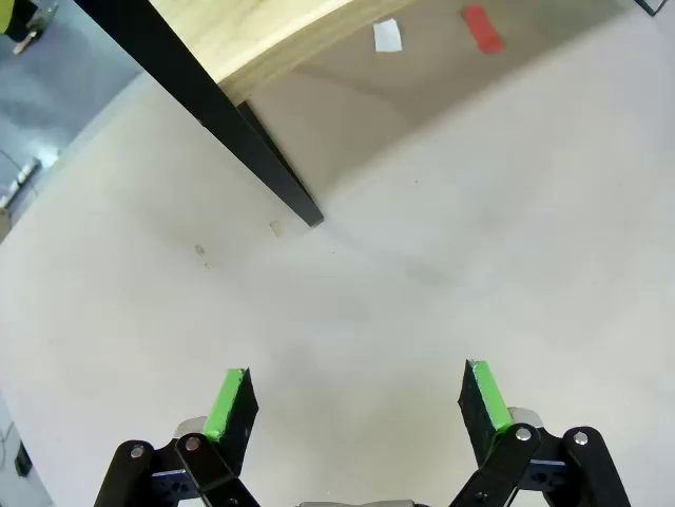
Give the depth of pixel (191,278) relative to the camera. 0.261 meters.
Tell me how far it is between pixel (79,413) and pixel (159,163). 0.231 meters.
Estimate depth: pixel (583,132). 0.234 meters.
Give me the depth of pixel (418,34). 0.264 meters.
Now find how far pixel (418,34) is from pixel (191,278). 0.255 meters.
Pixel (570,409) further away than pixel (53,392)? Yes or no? No.
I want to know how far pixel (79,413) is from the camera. 0.264 meters.
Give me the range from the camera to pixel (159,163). 0.280 meters.
